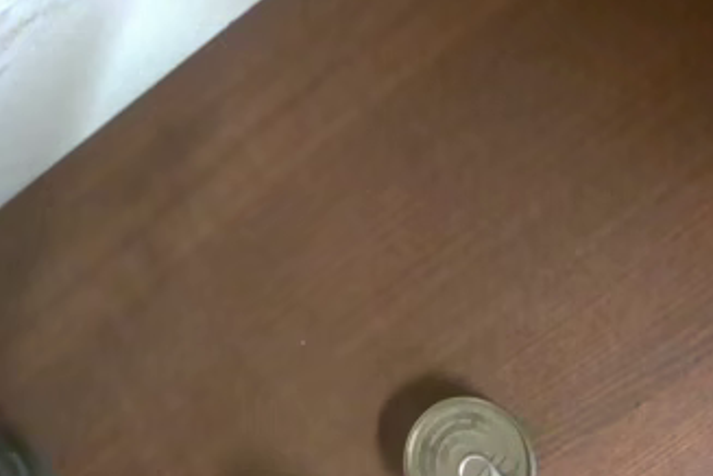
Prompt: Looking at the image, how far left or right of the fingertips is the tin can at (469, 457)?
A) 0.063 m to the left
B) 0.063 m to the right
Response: B

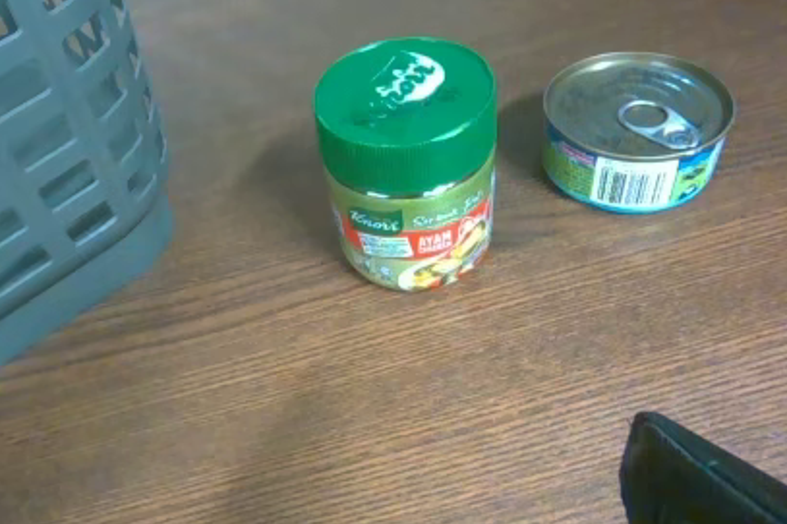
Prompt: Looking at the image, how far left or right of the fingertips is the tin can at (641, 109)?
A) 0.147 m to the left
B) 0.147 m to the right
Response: B

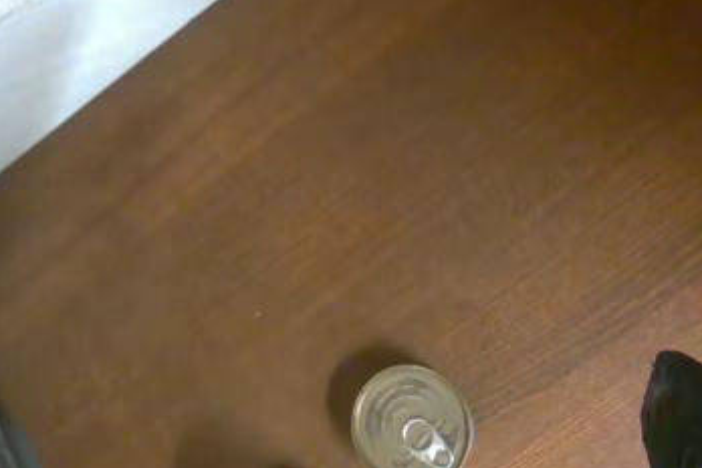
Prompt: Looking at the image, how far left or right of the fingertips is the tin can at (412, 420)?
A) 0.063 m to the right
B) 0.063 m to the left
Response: A

